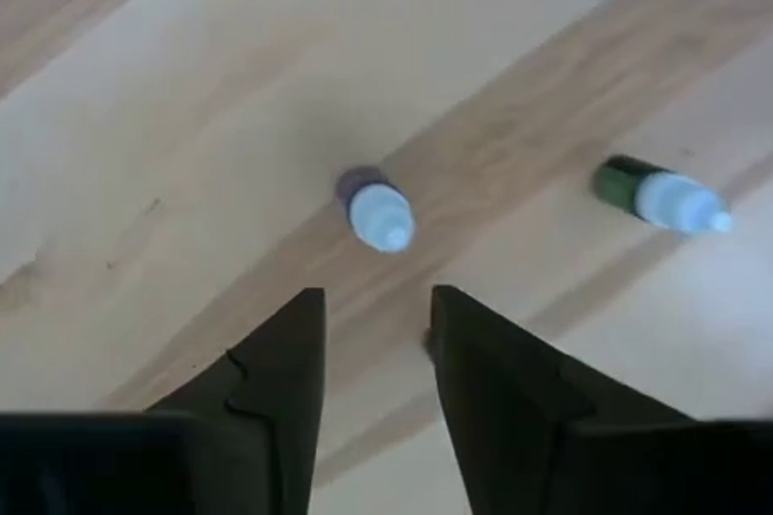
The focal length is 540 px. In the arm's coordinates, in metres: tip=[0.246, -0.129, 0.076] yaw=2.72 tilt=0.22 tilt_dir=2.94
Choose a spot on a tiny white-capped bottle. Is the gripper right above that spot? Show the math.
Tiny white-capped bottle: pixel (375, 203)
Spot straight below the gripper: (312, 204)
Error right in the picture ≈ 0.012 m
Error up in the picture ≈ 0.009 m
Picture right, in the arm's axes = (cos(yaw), sin(yaw)) = (cos(2.72), sin(2.72)) = (-0.912, 0.409)
Picture up, in the arm's axes = (-sin(yaw), cos(yaw)) = (-0.409, -0.912)
Move = error right * picture right + error up * picture up = 0.012 * (-0.912, 0.409) + 0.009 * (-0.409, -0.912) = (-0.015, -0.003) m
Goal = tip + move = (0.246, -0.129) + (-0.015, -0.003) = (0.231, -0.132) m
Distance to move = sqrt((-0.015)^2 + (-0.003)^2) = 0.015 m
Lined up (within 0.02 m)? 0.015 < 0.02, so yes
